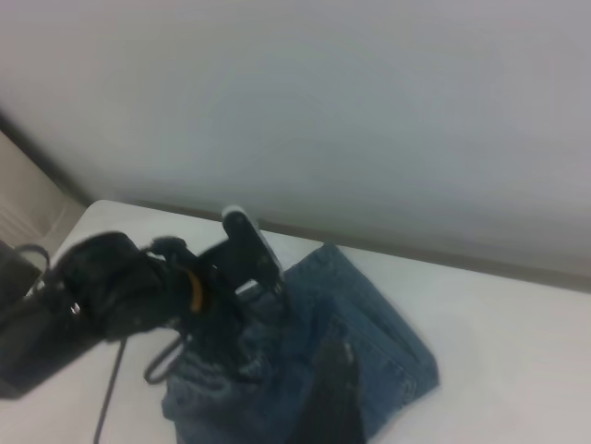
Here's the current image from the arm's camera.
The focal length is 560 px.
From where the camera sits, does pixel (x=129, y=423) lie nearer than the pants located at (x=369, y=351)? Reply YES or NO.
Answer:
NO.
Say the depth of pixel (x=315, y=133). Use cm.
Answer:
64.8 centimeters.
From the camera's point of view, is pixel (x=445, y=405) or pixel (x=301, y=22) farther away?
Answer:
Pixel (x=445, y=405).
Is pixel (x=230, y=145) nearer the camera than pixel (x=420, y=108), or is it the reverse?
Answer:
Pixel (x=420, y=108).
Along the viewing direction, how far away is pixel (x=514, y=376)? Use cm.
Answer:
57.5 centimeters.
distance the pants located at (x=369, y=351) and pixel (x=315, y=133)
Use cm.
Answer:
25.5 centimeters.
